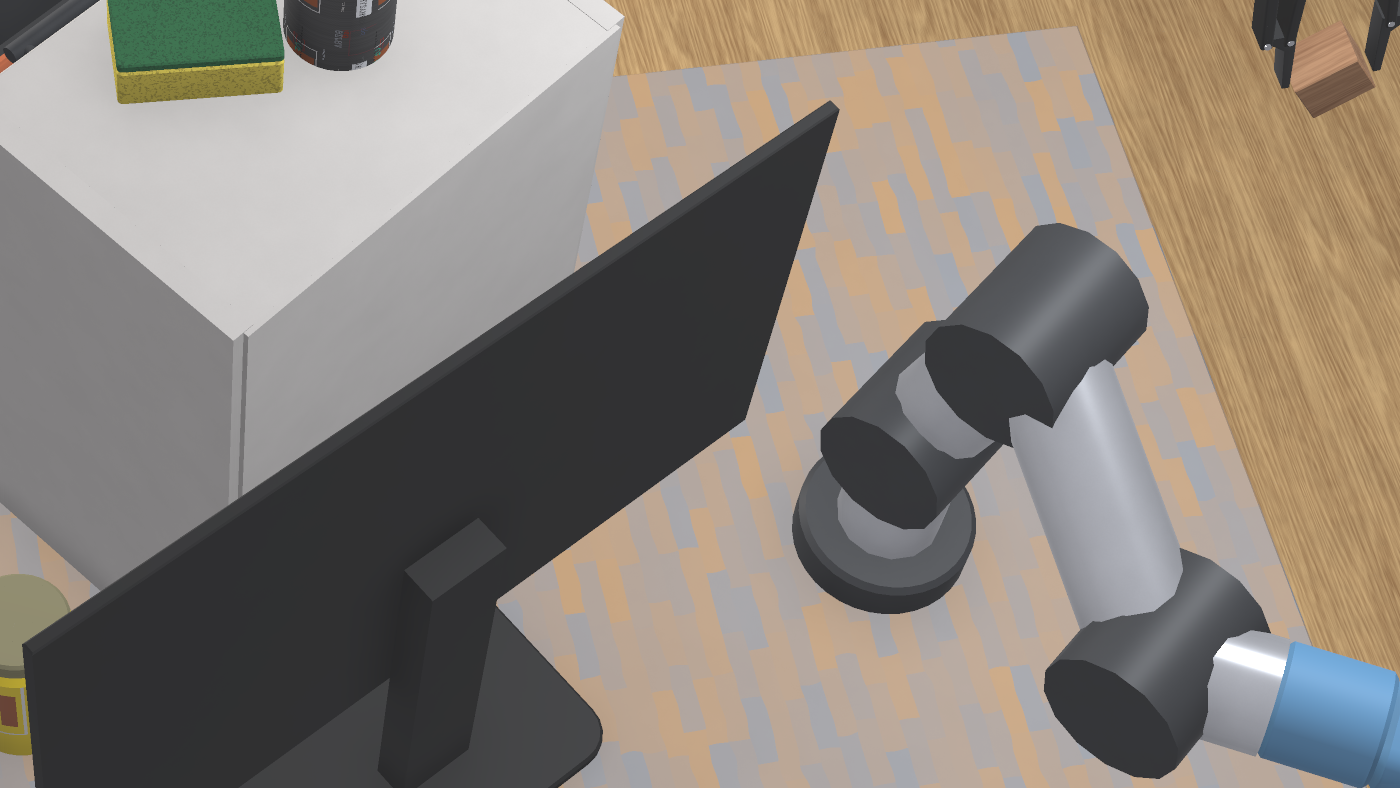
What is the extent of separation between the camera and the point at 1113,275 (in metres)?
1.815

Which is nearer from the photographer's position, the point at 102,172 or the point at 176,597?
the point at 176,597

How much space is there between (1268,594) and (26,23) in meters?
0.923

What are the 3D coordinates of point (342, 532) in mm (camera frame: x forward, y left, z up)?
(1620, 189, -73)

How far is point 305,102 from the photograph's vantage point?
1.697 m

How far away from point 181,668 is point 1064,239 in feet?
1.929

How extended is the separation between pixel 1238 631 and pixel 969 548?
31.9 centimetres

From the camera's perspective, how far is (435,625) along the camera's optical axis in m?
1.748

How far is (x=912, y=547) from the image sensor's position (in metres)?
2.049

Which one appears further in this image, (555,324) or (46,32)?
(46,32)

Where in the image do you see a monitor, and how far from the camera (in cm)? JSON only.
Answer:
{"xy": [431, 534], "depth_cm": 171.7}

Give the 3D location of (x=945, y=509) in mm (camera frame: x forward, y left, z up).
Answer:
(2026, -163, -76)

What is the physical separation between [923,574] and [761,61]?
46.3cm

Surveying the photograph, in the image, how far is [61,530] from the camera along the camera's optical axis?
77.79 inches

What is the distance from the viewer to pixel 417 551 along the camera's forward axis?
1721mm

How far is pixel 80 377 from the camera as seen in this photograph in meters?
1.787

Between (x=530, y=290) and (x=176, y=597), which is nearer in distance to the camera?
(x=176, y=597)

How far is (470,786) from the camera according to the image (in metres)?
1.954
